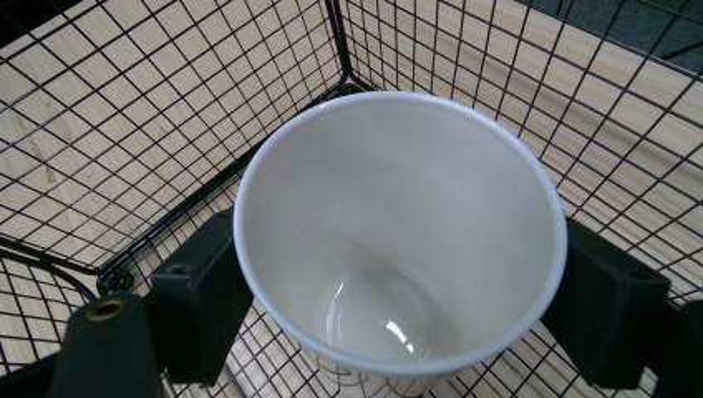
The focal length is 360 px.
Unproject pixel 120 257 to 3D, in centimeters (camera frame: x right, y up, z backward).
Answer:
(-13.6, -3.5, -21.2)

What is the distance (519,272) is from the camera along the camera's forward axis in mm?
81

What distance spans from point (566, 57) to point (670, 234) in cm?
12.7

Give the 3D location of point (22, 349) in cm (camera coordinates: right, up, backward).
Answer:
(-18.4, -8.4, -20.1)

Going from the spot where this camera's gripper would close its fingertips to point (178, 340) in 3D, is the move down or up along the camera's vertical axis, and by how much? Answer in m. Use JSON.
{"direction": "down", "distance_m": 0.019}

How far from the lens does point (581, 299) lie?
72 mm

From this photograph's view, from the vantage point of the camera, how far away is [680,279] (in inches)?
6.48

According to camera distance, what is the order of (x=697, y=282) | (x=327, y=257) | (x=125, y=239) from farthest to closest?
(x=125, y=239) → (x=697, y=282) → (x=327, y=257)

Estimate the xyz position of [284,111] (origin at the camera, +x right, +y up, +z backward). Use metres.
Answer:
(-0.044, 0.058, -0.240)

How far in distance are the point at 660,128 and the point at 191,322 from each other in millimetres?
252

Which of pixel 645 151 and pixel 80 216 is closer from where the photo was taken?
pixel 645 151

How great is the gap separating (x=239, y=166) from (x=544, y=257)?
0.648ft

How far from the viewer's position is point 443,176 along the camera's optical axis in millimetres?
97

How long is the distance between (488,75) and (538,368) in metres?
0.176

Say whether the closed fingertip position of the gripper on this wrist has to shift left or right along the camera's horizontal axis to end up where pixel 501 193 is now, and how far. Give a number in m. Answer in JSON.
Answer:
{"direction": "right", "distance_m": 0.027}

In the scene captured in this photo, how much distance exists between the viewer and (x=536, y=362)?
0.158 m

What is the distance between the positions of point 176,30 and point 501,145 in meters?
0.334

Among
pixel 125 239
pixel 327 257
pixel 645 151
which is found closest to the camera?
pixel 327 257

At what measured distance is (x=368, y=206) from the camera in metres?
0.113

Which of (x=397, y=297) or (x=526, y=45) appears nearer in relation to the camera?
(x=397, y=297)

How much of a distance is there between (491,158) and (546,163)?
0.141m

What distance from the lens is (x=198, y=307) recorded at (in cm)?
6.4

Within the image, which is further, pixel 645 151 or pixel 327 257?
pixel 645 151

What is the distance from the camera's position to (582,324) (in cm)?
7.1

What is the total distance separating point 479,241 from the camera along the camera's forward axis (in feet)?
0.318

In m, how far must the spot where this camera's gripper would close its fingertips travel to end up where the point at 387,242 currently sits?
0.018

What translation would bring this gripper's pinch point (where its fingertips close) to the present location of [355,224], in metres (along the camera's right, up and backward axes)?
(-0.007, -0.002, -0.005)
